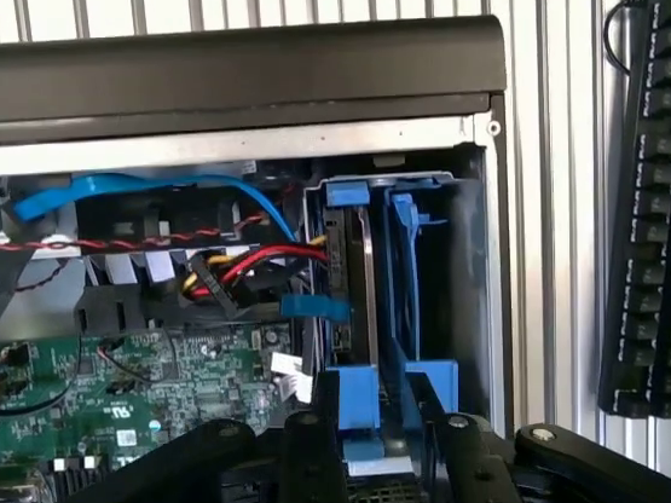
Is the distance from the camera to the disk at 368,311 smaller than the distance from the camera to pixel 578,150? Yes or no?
yes
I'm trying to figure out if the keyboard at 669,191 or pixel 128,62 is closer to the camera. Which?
pixel 128,62
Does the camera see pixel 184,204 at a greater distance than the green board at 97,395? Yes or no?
no
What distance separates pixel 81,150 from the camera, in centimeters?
17.0 centimeters
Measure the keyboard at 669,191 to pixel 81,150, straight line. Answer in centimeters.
34.7 centimeters
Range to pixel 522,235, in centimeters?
35.3 centimeters
